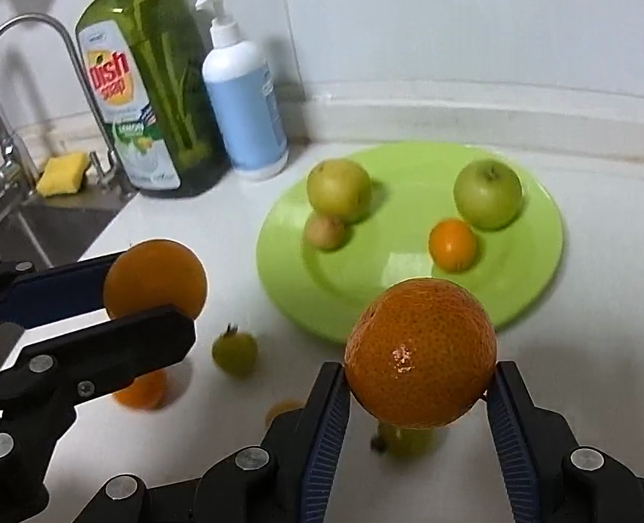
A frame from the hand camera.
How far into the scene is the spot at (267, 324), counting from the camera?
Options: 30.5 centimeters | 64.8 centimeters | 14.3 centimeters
30.5 centimeters
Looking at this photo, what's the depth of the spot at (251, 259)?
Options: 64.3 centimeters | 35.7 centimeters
35.7 centimeters
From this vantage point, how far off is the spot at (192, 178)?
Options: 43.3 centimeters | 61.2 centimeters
43.3 centimeters
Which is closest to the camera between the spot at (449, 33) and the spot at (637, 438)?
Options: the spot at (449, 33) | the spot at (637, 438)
the spot at (637, 438)
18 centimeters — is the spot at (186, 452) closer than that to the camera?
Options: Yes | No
No
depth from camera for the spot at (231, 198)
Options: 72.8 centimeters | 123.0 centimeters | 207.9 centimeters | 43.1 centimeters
43.1 centimeters
